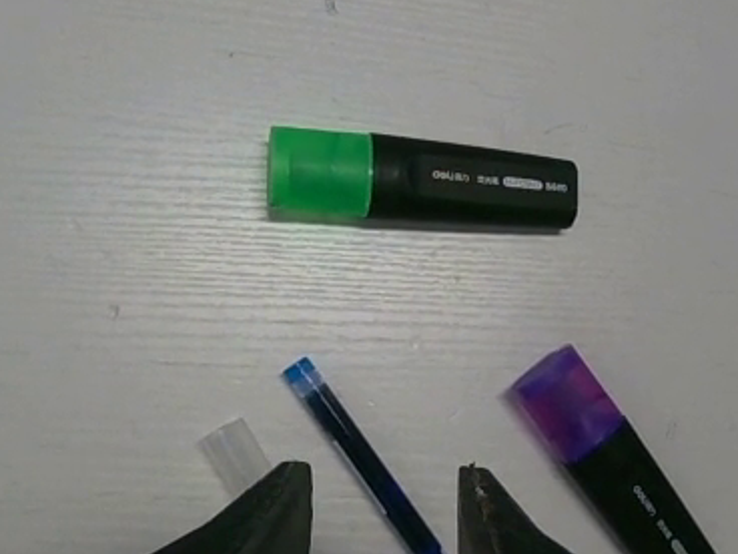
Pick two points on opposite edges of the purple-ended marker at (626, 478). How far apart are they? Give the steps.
Physical span ≈ 2.7 cm
Edges: (590, 506), (653, 459)
Span in the image = √((653 - 590)² + (506 - 459)²) = 79 px
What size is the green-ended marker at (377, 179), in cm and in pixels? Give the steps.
Physical span ≈ 10.4 cm
Edges: (267, 171), (575, 194)
Span in the image = √((575 - 267)² + (194 - 171)²) = 309 px
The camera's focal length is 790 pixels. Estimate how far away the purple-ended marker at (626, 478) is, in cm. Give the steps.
Depth = focal length × physical span / span in the image = 790 × 2.7 / 79 = 27.0 cm
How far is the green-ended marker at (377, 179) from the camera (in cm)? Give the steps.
Depth = focal length × physical span / span in the image = 790 × 10.4 / 309 = 26.6 cm
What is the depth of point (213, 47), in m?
0.256
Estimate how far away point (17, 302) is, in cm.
24.3
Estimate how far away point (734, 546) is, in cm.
29.4
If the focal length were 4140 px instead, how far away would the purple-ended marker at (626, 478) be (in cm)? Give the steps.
Depth = focal length × physical span / span in the image = 4140 × 2.7 / 79 = 141.5 cm
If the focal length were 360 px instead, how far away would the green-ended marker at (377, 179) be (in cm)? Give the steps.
Depth = focal length × physical span / span in the image = 360 × 10.4 / 309 = 12.1 cm
